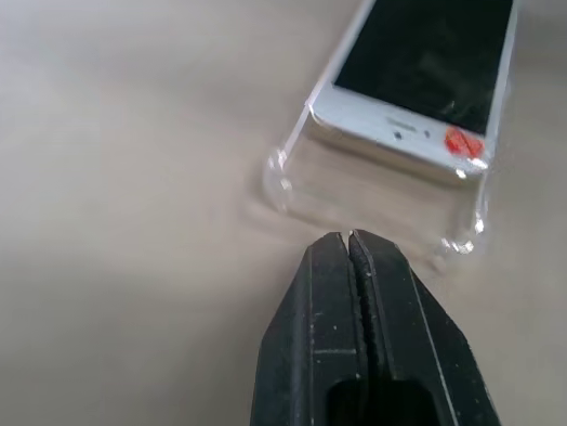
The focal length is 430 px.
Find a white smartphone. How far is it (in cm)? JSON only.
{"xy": [413, 80], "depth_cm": 13.9}
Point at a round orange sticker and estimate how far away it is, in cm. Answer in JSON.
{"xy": [464, 145], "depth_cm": 12.4}
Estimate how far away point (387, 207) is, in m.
0.12
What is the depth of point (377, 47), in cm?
14.7
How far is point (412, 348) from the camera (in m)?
0.06
